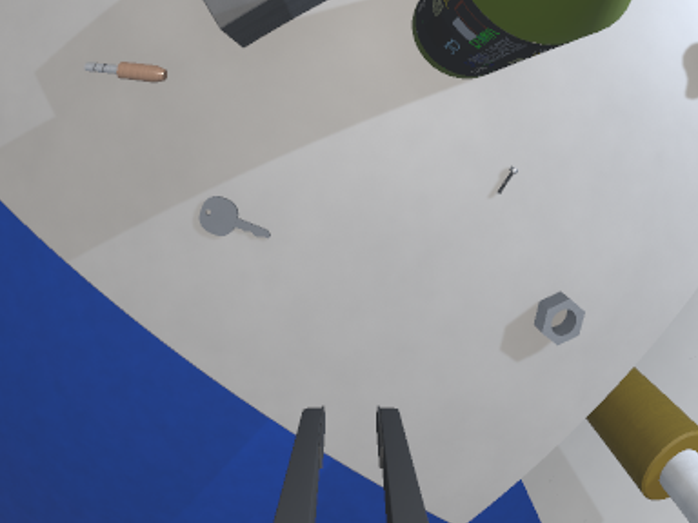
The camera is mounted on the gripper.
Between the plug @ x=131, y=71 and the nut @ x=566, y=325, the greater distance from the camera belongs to the nut.
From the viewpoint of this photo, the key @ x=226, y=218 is 30.3 centimetres away.
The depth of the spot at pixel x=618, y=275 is 31.9 centimetres.
